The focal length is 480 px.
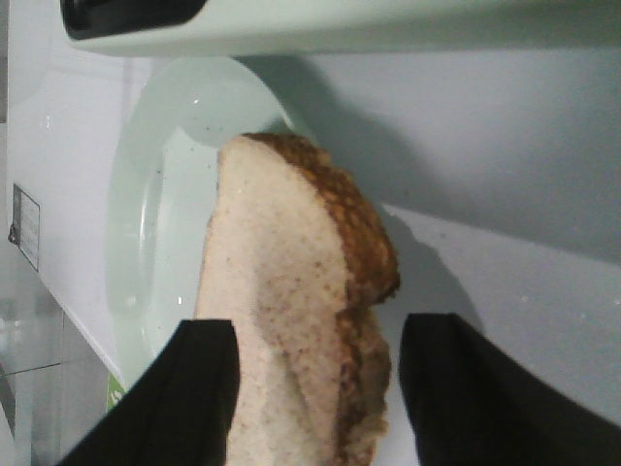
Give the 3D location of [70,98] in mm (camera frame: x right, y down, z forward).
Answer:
(-194, -101, 394)

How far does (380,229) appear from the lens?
0.11 metres

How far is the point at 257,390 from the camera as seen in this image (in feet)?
0.47

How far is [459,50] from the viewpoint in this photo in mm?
131

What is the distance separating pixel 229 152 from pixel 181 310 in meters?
0.12

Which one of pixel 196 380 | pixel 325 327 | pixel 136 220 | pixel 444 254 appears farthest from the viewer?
pixel 136 220

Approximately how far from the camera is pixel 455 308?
133mm

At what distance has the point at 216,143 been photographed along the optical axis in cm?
21.8

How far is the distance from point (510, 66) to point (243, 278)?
0.10 m

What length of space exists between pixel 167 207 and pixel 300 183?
6.11 inches

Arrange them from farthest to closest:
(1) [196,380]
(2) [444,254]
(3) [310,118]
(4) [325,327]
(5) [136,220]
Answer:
(5) [136,220] > (3) [310,118] > (2) [444,254] > (4) [325,327] > (1) [196,380]

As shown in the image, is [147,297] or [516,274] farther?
[147,297]

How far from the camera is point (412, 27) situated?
8.4cm

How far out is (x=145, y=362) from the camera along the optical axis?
265mm

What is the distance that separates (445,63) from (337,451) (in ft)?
0.34

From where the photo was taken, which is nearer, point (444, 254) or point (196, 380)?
point (196, 380)

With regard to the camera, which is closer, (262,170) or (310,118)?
(262,170)

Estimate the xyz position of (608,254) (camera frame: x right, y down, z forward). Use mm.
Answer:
(66, 7, 105)

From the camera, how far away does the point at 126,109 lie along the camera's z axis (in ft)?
1.01

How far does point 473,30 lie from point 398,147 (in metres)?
0.06

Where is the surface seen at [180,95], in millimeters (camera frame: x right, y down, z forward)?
(-58, -58, 221)

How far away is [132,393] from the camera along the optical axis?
3.42 inches

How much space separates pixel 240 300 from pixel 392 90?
82 mm
